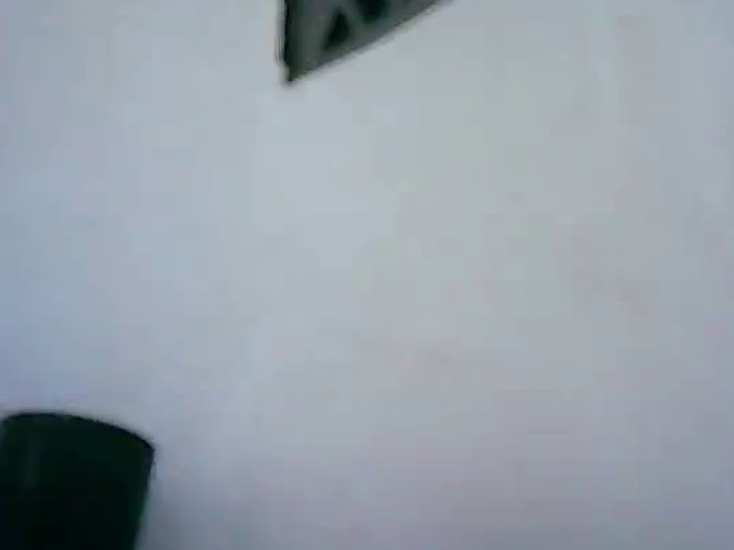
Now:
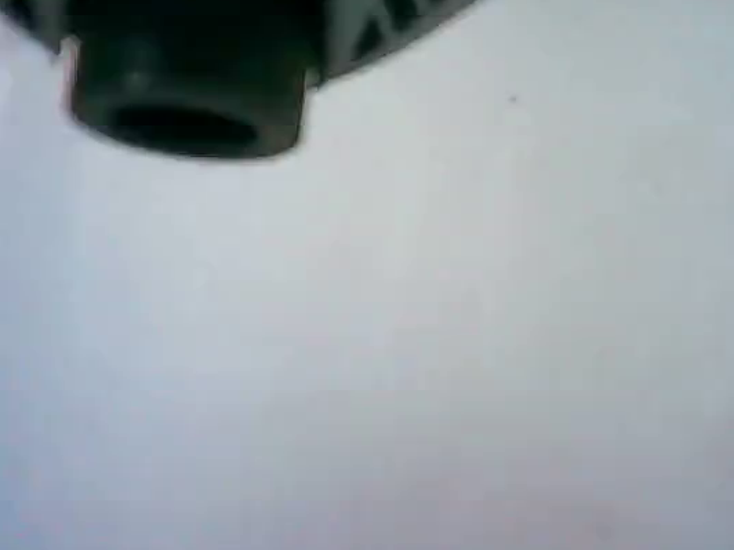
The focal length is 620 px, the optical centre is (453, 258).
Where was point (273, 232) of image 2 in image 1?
[341, 278]
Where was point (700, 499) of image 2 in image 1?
out of view
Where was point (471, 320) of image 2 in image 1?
[575, 362]
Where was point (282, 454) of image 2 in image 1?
[376, 494]
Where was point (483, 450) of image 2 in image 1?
[589, 485]
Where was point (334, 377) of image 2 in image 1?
[425, 422]
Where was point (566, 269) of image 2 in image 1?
[689, 305]
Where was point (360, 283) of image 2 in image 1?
[446, 328]
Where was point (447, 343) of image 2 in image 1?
[548, 387]
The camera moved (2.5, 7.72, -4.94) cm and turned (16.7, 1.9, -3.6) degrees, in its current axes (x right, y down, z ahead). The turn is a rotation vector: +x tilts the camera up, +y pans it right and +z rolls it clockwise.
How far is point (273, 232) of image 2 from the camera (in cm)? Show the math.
Match in image 1: (341, 278)
Lens distortion: small
Without the rotation = (341, 278) rotated by (-16.7, -1.9, 3.6) degrees = (306, 458)
Parallax in y = 458 - 232 = 226 px
Pixels from centre = 458 - 258 = 200 px
Depth = (focal length * move down - pixels from centre * move ahead) / parallax = (620 * 7.72 - 200 * (-4.94)) / 226 = (4786.4 - (-988)) / 226 = 5774.4 / 226 = 25.6 cm
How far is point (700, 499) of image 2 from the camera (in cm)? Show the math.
Match in image 1: out of view, so can't triangulate
Depth by eye ≈ 25.3 cm
